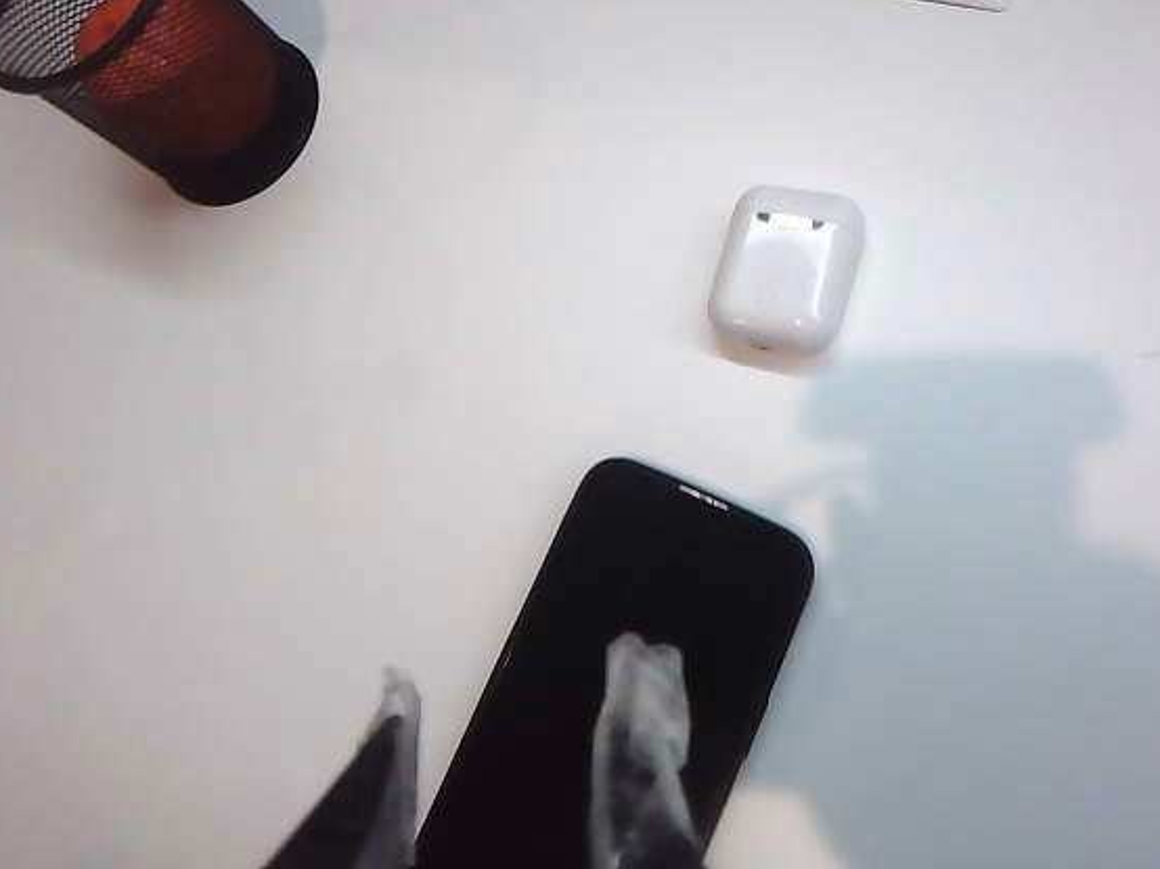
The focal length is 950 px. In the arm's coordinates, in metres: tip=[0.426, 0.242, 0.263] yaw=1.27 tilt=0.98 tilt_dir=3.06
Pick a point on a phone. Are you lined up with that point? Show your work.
Phone: at (658, 560)
Where the gripper would land if lowered vertically: (786, 757)
Error right in the picture ≈ -0.035 m
Error up in the picture ≈ 0.056 m
Picture right, in the arm's axes = (cos(yaw), sin(yaw)) = (cos(1.27), sin(1.27)) = (0.296, 0.955)
Picture up, in the arm's axes = (-sin(yaw), cos(yaw)) = (-0.955, 0.296)
Move = error right × picture right + error up × picture up = -0.035 × (0.296, 0.955) + 0.056 × (-0.955, 0.296) = (-0.064, -0.017) m
Goal = tip + move = (0.426, 0.242) + (-0.064, -0.017) = (0.362, 0.225) m
Length of the move = √((-0.064)² + (-0.017)²) = 0.066 m
Lined up (within 0.02 m)? 0.066 ≥ 0.02, so no
